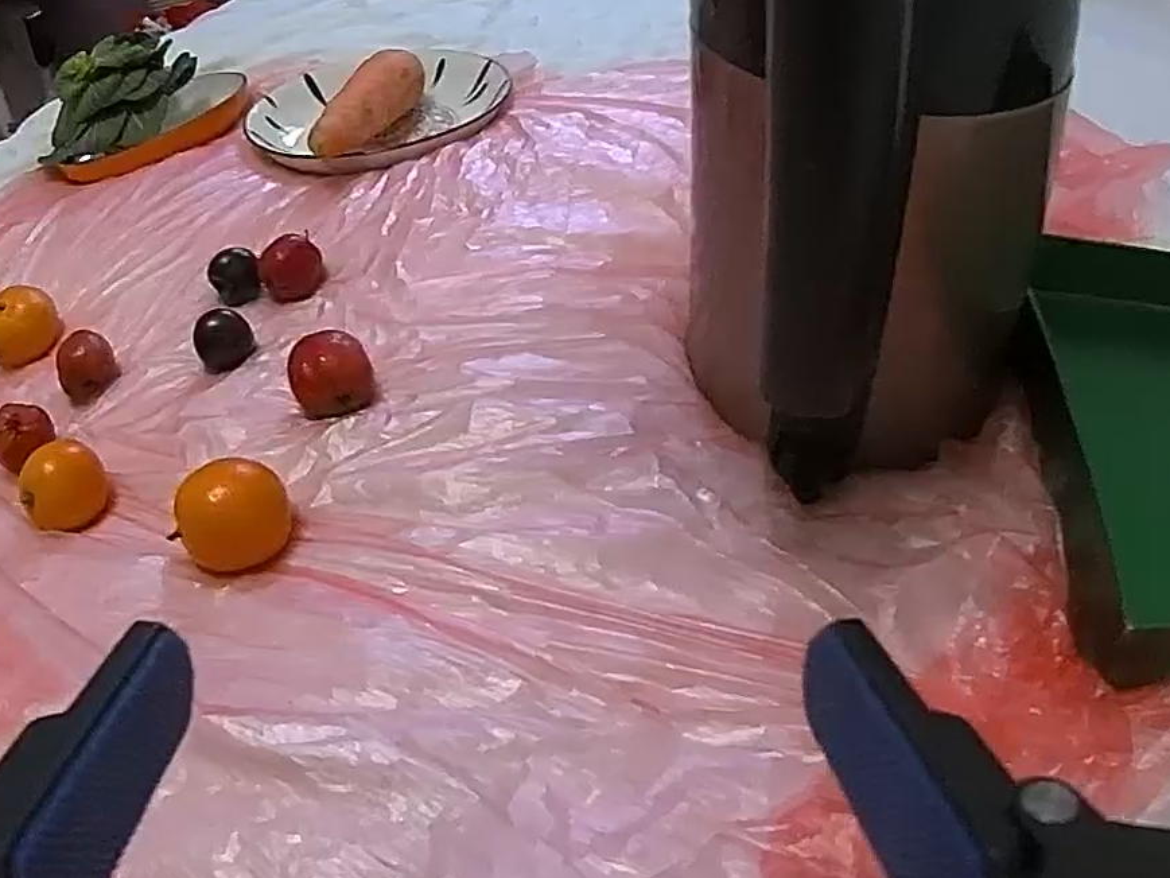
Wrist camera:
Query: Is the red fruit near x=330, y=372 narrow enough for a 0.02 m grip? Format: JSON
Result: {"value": false}
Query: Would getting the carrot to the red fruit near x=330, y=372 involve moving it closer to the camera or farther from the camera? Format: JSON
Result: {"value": "closer"}
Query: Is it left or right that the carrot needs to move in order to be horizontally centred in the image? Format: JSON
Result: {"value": "right"}
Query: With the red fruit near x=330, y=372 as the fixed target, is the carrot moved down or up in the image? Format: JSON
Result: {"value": "down"}
